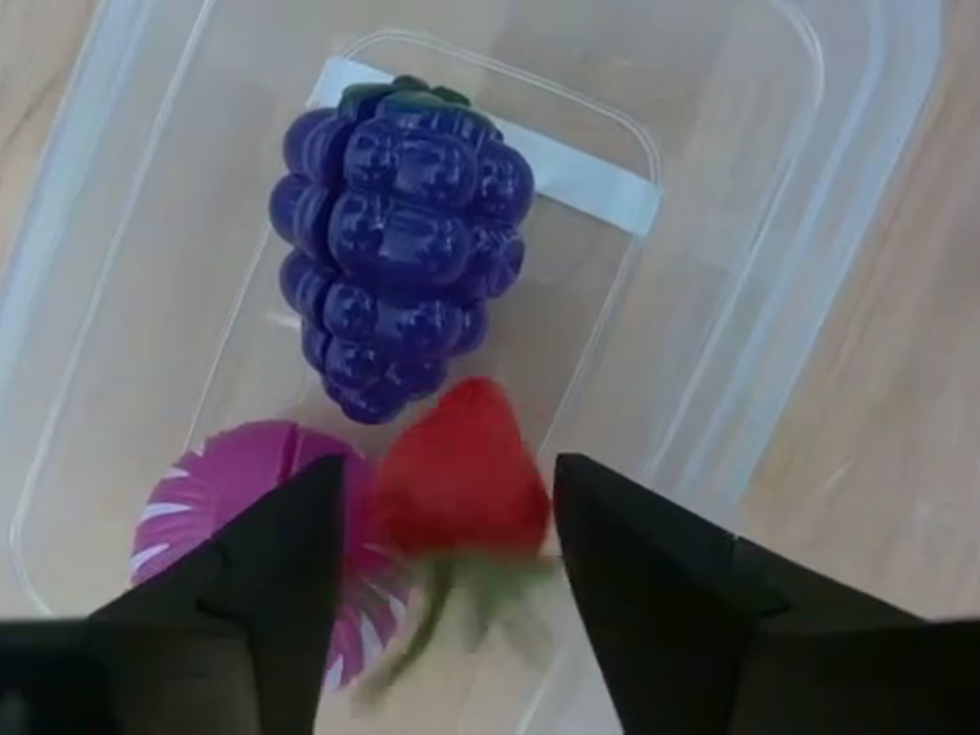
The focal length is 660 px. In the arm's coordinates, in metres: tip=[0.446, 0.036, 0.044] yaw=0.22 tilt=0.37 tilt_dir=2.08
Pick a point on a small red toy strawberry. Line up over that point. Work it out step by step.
Small red toy strawberry: at (456, 480)
Going straight down, the gripper lands at: (456, 482)
Offset right in the picture ~ 0.000 m
Offset up in the picture ~ 0.001 m
Picture right, in the arm's axes = (cos(yaw), sin(yaw)) = (cos(0.22), sin(0.22)) = (0.976, 0.218)
Picture up, in the arm's axes = (-sin(yaw), cos(yaw)) = (-0.218, 0.976)
Move = offset right * picture right + offset up * picture up = 0.000 * (0.976, 0.218) + 0.001 * (-0.218, 0.976) = (0.000, 0.001) m
Goal = tip + move = (0.446, 0.036) + (0.000, 0.001) = (0.446, 0.037) m
Distance to move = sqrt(0.000**2 + 0.001**2) = 0.001 m
Lined up before the move (within 0.02 m)? 0.001 < 0.02, so yes
